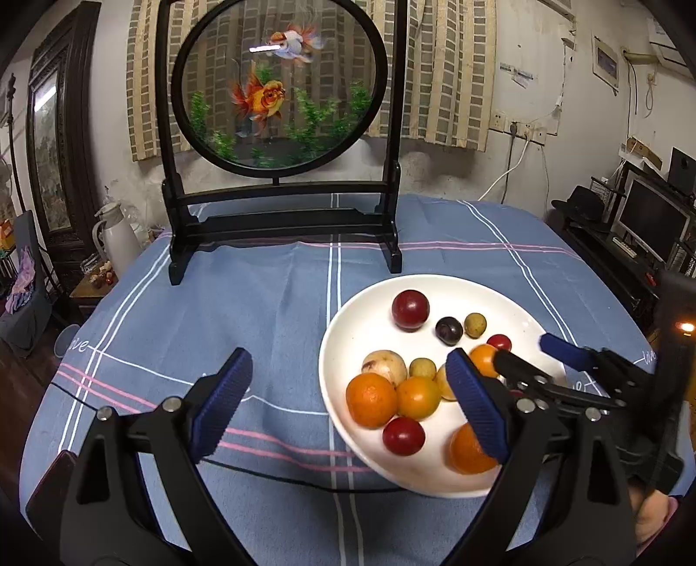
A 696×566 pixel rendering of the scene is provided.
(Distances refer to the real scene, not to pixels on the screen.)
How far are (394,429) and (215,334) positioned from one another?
0.709 ft

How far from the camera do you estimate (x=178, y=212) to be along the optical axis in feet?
1.170

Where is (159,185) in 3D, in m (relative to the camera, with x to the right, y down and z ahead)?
(-0.866, -0.417, 0.954)

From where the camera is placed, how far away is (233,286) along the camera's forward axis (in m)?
0.339

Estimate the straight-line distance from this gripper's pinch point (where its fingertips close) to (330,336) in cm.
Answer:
11.5

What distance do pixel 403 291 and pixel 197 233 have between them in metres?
0.341

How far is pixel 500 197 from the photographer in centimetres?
102.6

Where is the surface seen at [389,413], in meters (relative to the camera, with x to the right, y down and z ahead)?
(0.031, 0.102, 0.179)

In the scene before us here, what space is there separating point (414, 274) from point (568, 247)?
412 millimetres

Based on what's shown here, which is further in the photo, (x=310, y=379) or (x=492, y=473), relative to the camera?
(x=310, y=379)

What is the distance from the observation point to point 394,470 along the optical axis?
0.149m

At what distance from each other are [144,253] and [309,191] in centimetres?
33.0

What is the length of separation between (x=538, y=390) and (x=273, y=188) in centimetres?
38.1

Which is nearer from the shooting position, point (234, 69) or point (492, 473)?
point (492, 473)

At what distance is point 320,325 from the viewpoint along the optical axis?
0.971 feet

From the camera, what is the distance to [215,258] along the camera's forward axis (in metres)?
0.391

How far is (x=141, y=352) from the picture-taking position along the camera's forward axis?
236 millimetres

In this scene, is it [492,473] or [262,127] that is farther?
[262,127]

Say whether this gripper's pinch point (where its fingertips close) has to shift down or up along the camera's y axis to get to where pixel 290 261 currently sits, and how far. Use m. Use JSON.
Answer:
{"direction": "up", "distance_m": 0.058}

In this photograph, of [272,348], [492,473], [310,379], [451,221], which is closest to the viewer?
[492,473]

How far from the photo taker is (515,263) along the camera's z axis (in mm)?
385

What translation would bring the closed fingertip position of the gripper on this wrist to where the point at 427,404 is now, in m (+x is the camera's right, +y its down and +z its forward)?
(0.062, 0.064, 0.053)

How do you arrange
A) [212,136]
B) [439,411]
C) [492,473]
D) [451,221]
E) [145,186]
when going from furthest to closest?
[145,186]
[451,221]
[212,136]
[439,411]
[492,473]

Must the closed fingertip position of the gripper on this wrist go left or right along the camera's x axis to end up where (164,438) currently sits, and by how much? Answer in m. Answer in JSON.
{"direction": "left", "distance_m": 0.053}

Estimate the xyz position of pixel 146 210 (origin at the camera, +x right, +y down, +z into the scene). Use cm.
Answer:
(-98.6, -32.3, 100.7)

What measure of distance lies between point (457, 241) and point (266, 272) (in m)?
0.316

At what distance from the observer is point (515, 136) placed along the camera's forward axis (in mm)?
878
